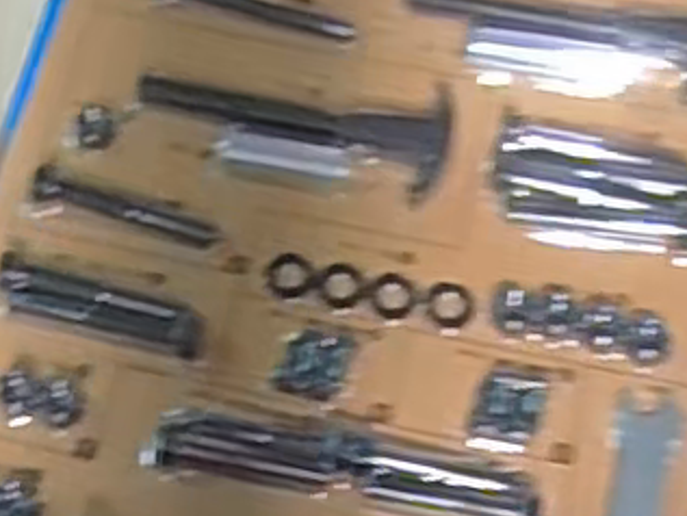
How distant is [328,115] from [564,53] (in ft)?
0.346

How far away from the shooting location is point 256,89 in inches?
21.61

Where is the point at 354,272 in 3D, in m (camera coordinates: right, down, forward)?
(0.004, 0.006, 0.510)

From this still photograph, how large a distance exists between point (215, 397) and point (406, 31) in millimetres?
189

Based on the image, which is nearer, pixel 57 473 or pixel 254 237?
pixel 57 473

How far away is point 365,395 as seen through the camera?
484 millimetres

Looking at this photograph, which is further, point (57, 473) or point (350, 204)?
point (350, 204)

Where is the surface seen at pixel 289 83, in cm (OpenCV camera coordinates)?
(-2.4, -7.6, 55.2)

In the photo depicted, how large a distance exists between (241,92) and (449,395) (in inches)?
6.33

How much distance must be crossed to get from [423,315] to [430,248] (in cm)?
2.8

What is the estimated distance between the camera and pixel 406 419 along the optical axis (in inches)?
18.93

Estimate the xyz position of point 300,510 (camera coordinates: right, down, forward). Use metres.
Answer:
(-0.016, 0.091, 0.462)

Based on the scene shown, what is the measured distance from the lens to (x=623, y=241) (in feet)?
1.673

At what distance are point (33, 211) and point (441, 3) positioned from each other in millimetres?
203

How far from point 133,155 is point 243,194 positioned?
0.051 m

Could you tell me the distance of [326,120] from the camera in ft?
1.772

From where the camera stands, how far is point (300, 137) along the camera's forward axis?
0.536 m

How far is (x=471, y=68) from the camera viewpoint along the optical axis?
0.548 metres

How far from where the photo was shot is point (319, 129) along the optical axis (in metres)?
0.538

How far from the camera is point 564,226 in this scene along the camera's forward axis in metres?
0.515
